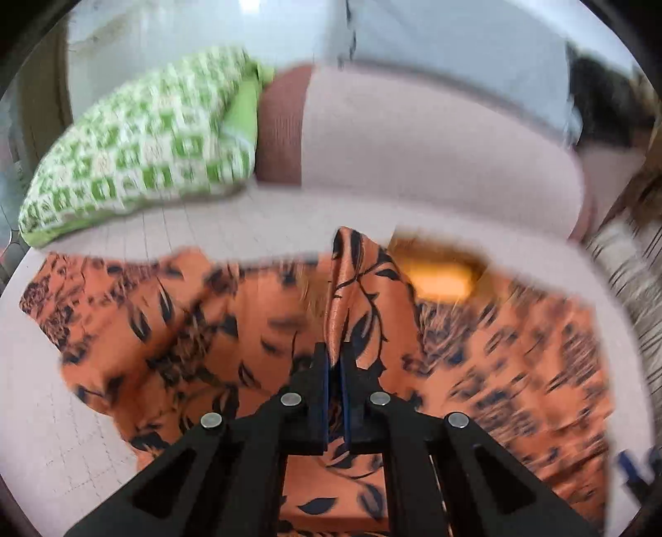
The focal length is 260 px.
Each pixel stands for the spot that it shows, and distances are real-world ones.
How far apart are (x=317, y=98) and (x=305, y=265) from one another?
298mm

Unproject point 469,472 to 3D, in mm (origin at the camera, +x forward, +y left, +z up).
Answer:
(43, -35, -48)

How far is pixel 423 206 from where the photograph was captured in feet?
1.290

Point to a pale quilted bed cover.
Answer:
(62, 434)

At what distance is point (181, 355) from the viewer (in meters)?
0.172

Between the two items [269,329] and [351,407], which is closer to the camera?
[351,407]

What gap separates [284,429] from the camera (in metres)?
0.068

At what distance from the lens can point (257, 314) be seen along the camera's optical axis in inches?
8.23

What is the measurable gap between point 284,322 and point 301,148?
305 mm

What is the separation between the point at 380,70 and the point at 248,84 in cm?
25.3

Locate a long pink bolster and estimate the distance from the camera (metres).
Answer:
[414, 141], 0.358 metres

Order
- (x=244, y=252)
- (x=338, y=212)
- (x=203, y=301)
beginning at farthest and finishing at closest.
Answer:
(x=338, y=212), (x=244, y=252), (x=203, y=301)

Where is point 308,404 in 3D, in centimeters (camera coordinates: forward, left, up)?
(7.8, 0.7, -4.1)

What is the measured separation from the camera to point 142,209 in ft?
1.068

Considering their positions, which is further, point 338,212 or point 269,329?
point 338,212

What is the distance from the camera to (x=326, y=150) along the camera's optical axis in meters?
0.377

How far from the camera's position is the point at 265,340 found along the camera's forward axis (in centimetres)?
19.5

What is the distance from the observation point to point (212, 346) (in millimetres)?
184

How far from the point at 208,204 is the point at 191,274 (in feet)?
0.619
